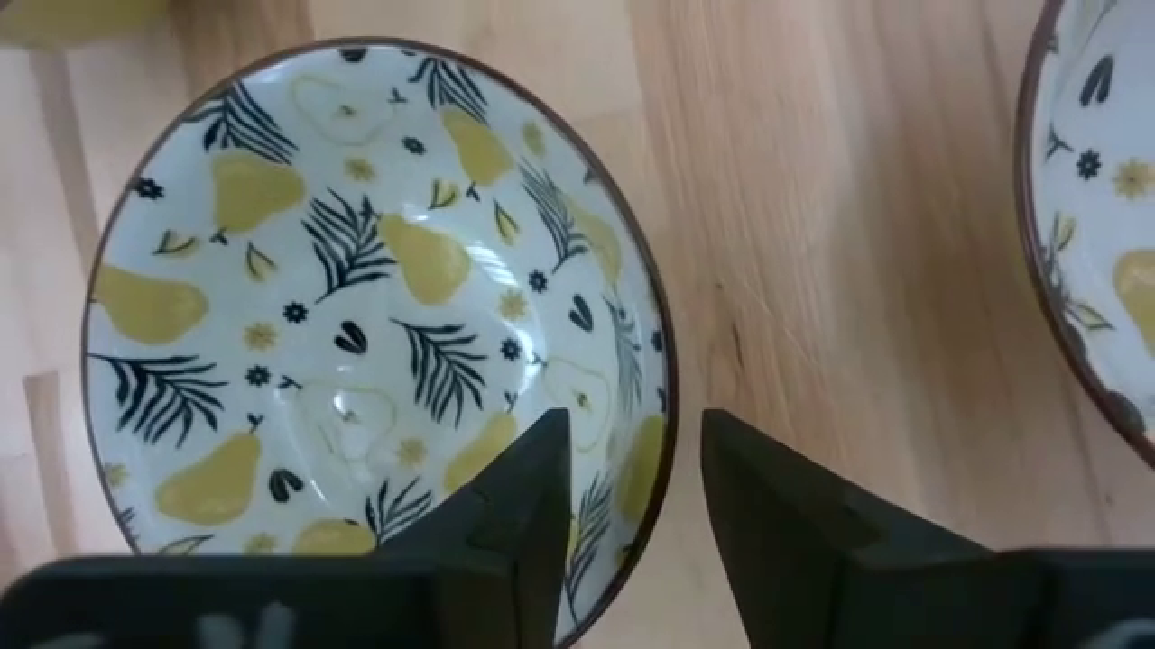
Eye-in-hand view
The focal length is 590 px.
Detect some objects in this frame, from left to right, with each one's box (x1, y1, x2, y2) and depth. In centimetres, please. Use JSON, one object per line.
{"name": "pear patterned plate", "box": [85, 40, 677, 642], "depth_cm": 14.2}
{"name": "yellow object", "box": [92, 265, 209, 344], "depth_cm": 12.2}
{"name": "yellow object", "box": [155, 431, 262, 526], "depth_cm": 12.9}
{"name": "yellow object", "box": [211, 150, 305, 242], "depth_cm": 12.2}
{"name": "yellow object", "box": [379, 215, 471, 305], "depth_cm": 14.0}
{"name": "yellow object", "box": [442, 106, 513, 187], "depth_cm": 11.7}
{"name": "yellow object", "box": [541, 357, 614, 452], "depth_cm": 12.7}
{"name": "pear patterned plate", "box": [1016, 0, 1155, 465], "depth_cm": 11.1}

